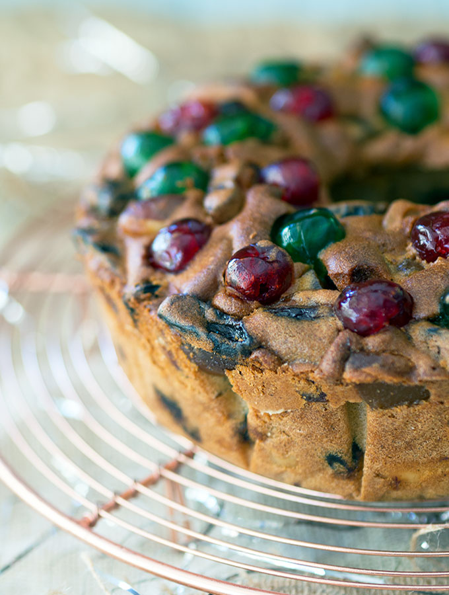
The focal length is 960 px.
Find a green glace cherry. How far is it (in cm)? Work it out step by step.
Pixel: (307, 235)
Opposite edges: (271, 238), (344, 230)
Apparent size = √((344 − 271)² + (238 − 230)²) = 73 px
True size ≈ 2.0 cm
Distance = focal length × true size / apparent size = 960 × 2.0 / 73 = 26.3 cm
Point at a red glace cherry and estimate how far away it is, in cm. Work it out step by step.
Pixel: (374, 306)
Opposite edges: (335, 309), (413, 303)
Apparent size = √((413 − 335)² + (309 − 303)²) = 78 px
True size ≈ 2.0 cm
Distance = focal length × true size / apparent size = 960 × 2.0 / 78 = 24.6 cm
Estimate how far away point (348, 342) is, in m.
0.244
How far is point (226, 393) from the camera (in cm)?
27.0
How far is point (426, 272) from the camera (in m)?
0.255
